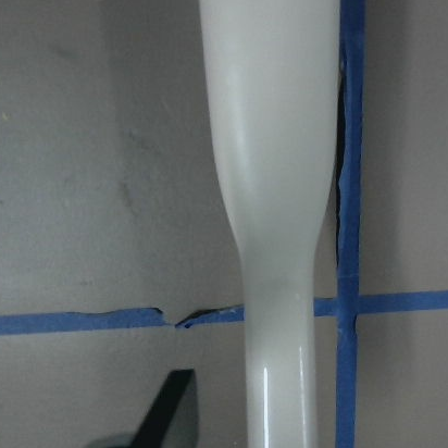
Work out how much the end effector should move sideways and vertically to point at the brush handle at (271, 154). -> left 2.1 cm and up 7.2 cm
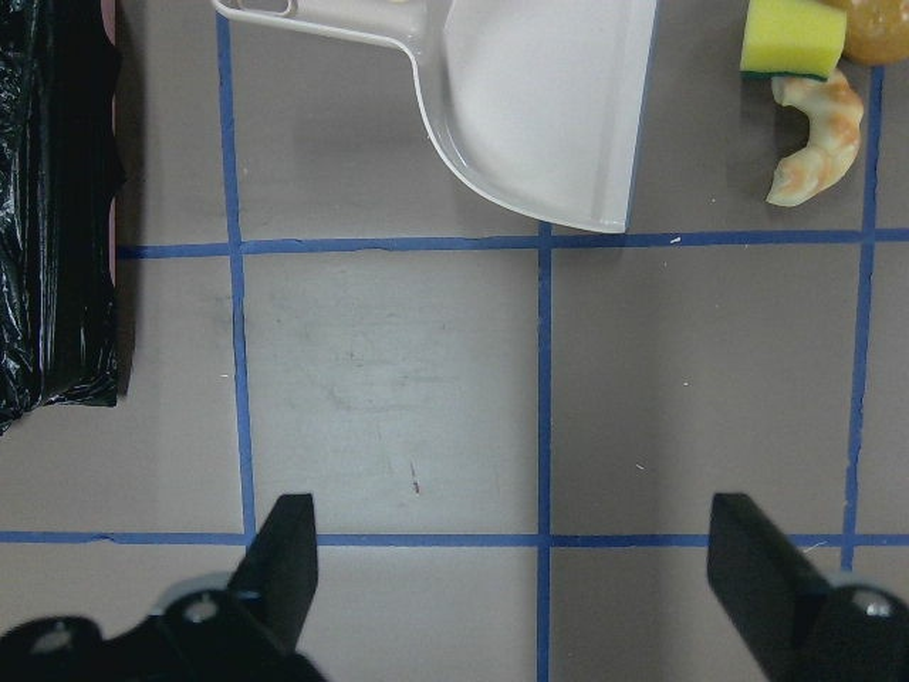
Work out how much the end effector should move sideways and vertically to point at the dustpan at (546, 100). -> right 3.9 cm and up 14.2 cm
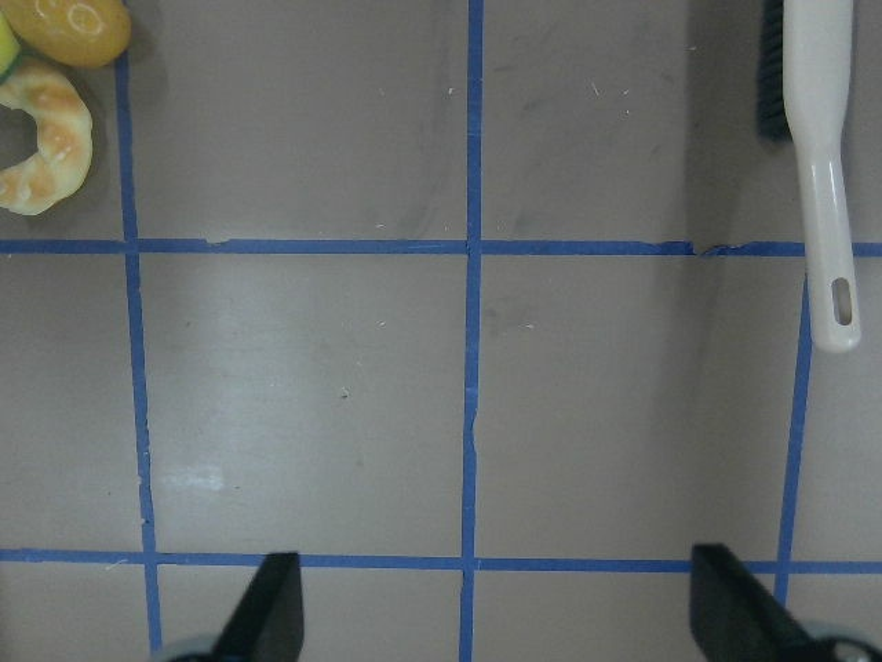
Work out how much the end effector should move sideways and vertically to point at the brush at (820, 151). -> right 21.2 cm and up 14.3 cm
